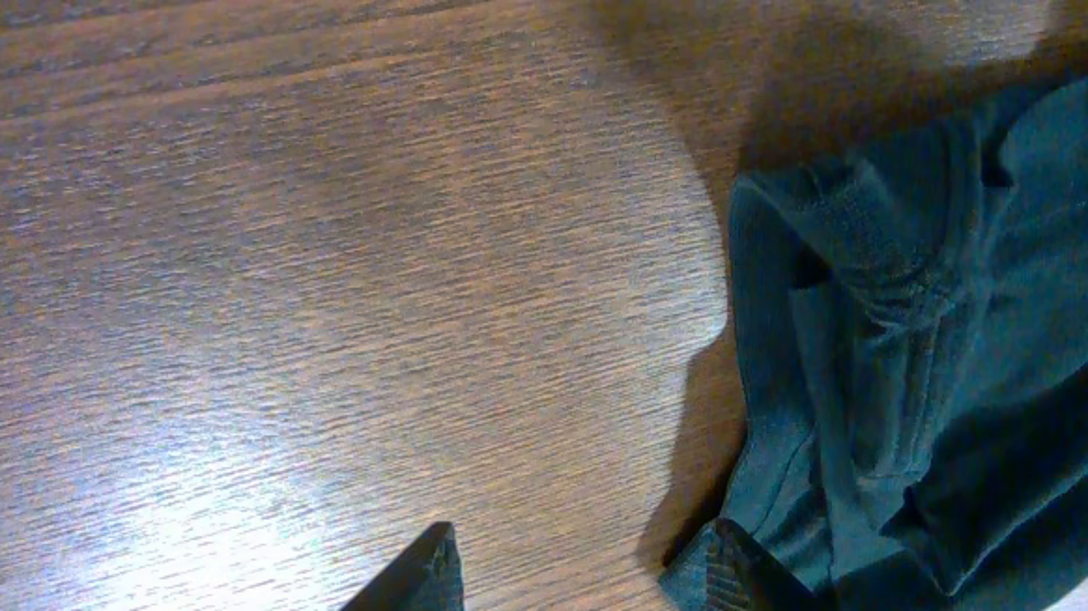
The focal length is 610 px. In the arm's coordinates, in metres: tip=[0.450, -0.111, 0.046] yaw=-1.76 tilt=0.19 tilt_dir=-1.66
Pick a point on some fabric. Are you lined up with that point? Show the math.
Fabric: at (991, 464)
Where the gripper would land: (541, 383)
Error right in the image ≈ 0.116 m
Error up in the image ≈ -0.025 m
Image right, in the arm's axes = (cos(yaw), sin(yaw)) = (cos(-1.76), sin(-1.76)) = (-0.188, -0.982)
Image up, in the arm's axes = (-sin(yaw), cos(yaw)) = (0.982, -0.188)
Move = error right × image right + error up × image up = 0.116 × (-0.188, -0.982) + (-0.025) × (0.982, -0.188) = (-0.046, -0.109) m
Target = tip + move = (0.450, -0.111) + (-0.046, -0.109) = (0.404, -0.220) m
Distance to move = √((-0.046)² + (-0.109)²) = 0.118 m
Lined up (within 0.02 m)? 0.118 ≥ 0.02, so no
